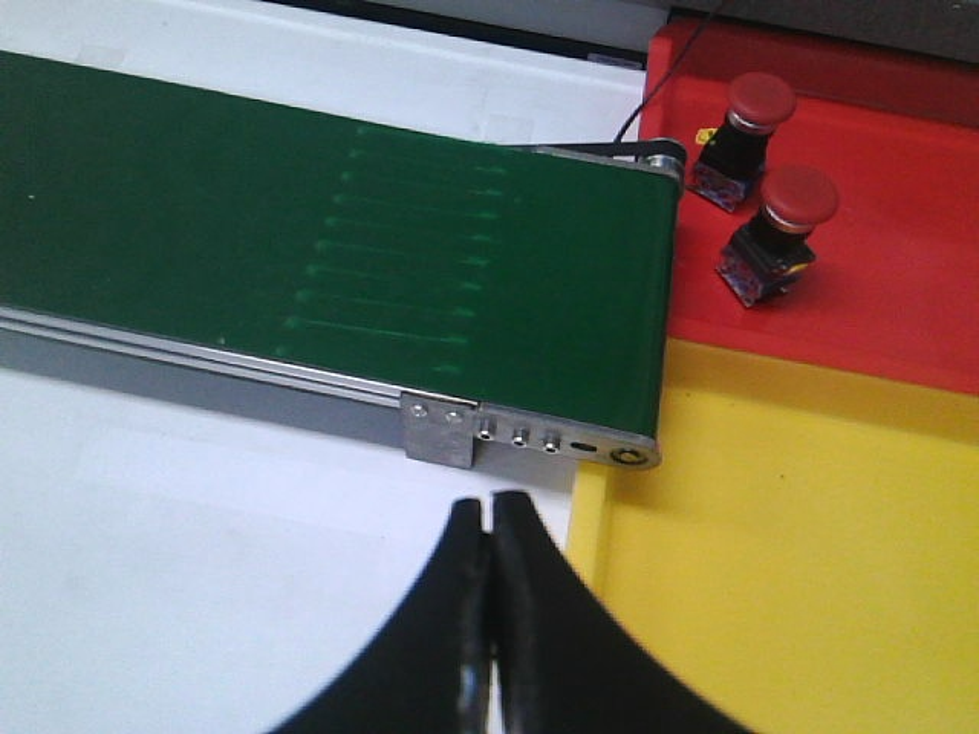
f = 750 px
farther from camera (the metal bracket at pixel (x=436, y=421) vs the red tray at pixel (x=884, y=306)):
the red tray
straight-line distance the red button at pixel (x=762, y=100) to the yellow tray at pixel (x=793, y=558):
9 in
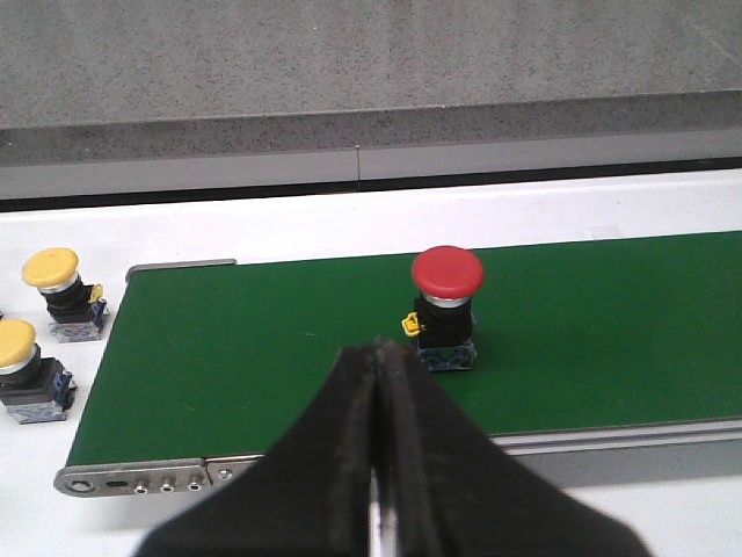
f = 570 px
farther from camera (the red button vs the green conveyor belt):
the green conveyor belt
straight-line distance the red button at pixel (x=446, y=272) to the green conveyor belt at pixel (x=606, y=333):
5 in
